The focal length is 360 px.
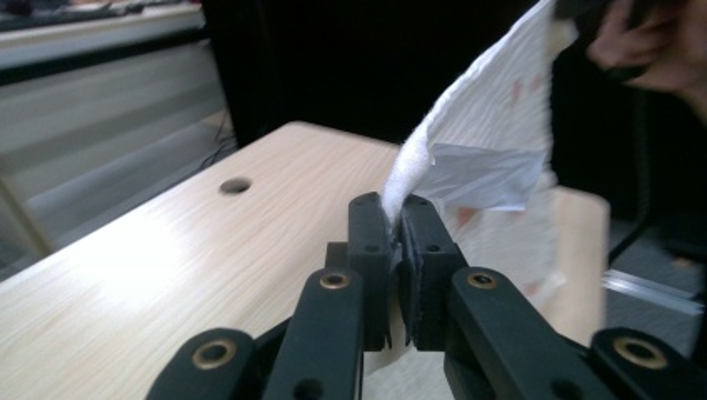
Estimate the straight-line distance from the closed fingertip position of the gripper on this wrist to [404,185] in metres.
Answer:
0.014

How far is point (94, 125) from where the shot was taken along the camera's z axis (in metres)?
1.353

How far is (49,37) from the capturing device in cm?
107.0

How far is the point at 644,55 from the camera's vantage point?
28.1cm

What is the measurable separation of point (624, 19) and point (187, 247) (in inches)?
19.65

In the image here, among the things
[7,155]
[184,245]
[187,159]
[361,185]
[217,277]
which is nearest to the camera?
[217,277]

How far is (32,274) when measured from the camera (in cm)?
42.7

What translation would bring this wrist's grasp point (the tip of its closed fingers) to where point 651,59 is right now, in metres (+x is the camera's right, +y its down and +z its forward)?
(0.226, -0.119, 0.171)

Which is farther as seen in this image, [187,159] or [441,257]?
[187,159]

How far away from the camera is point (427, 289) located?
77 mm

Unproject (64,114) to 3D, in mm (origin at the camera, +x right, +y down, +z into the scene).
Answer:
(-1010, -301, 1252)

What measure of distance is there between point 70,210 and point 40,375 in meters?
1.379

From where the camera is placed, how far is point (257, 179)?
1.966 feet

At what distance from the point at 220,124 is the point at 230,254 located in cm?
172.2

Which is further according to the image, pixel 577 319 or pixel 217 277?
pixel 217 277

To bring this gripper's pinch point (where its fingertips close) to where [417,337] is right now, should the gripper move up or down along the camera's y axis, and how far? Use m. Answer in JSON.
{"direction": "down", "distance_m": 0.023}

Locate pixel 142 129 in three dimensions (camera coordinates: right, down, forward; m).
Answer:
(-0.897, -0.303, 1.528)

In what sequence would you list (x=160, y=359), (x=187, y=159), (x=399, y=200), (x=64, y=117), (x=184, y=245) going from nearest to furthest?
(x=399, y=200), (x=160, y=359), (x=184, y=245), (x=64, y=117), (x=187, y=159)

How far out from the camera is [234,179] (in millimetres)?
599

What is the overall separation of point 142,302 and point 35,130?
1.205 metres

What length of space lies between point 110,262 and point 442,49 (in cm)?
117.1

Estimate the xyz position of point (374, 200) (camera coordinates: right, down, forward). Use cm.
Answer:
(0.6, 0.0, 10.7)

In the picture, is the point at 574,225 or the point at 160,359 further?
the point at 574,225

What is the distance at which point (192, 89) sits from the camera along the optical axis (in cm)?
167.3

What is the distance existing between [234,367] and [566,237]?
521 mm

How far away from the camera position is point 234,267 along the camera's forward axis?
43.7 centimetres

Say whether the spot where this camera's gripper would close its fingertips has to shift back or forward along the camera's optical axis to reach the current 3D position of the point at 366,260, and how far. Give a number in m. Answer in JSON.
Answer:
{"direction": "back", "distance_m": 0.036}
